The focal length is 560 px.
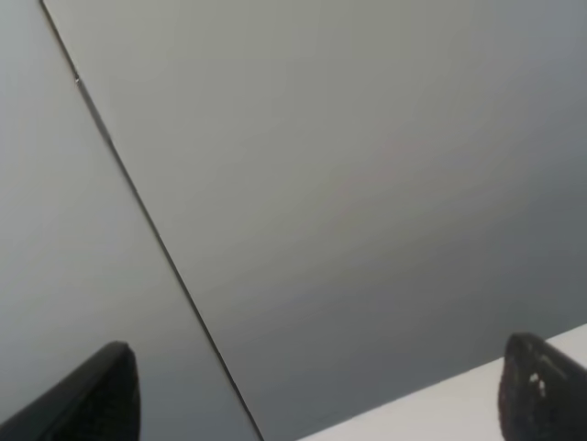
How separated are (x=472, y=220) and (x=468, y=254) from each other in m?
0.04

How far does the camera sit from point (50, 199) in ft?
1.44

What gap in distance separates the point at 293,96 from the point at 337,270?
0.17 meters

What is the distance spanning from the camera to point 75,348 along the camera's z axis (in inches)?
19.94

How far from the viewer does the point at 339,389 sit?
0.58 m

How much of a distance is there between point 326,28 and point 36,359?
37.8 cm

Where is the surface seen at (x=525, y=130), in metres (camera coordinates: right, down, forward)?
(0.201, -0.075, 0.487)

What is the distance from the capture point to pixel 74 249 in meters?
0.46

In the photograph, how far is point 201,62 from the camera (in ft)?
1.36

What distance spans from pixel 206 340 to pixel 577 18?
16.57 inches

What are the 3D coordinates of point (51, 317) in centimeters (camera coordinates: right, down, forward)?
(-20.8, 8.6, 48.7)

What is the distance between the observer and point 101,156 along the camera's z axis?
0.43 metres

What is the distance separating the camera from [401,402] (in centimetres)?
39.6

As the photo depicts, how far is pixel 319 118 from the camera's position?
1.468ft

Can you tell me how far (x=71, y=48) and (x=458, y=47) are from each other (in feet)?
0.95

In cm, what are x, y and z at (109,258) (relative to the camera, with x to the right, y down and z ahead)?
(-15.4, 3.4, 47.3)

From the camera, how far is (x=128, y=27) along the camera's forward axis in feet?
1.30
